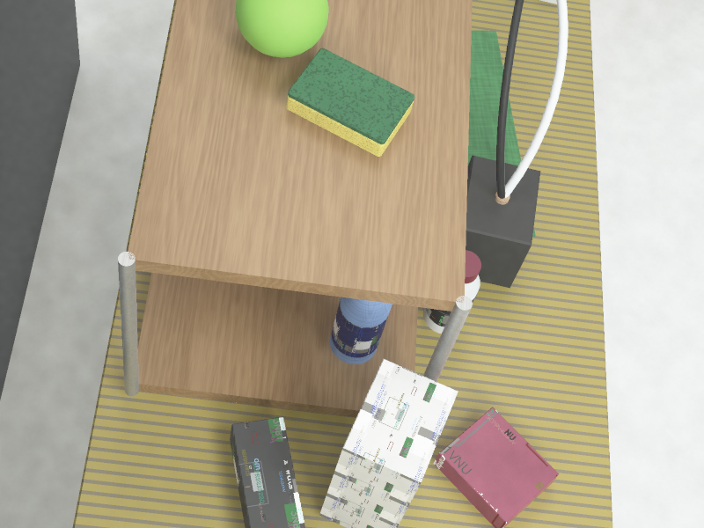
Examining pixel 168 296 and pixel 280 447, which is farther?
pixel 168 296

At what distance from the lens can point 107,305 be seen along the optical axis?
2013mm

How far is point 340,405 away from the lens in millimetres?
1172

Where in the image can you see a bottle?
(358,329)

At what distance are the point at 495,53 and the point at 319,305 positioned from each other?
1.375 ft

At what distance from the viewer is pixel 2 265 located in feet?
5.850

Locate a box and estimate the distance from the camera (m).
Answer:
(387, 449), 0.991 m

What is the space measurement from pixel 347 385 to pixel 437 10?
368mm

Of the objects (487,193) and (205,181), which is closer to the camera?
(205,181)

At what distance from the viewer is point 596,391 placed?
123.7 cm

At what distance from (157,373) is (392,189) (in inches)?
12.15

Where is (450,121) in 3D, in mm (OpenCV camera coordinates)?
(86, -126, 1071)

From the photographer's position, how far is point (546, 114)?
1.200 m

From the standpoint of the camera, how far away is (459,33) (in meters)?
1.125

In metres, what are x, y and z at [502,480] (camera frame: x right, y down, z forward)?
(0.142, 0.203, 1.142)

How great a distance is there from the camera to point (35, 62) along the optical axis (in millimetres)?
1835

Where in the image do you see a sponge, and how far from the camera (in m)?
(349, 101), 1.036 m

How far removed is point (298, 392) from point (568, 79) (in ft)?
1.752

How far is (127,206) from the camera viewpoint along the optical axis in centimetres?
211.5

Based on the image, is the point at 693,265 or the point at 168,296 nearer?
the point at 168,296
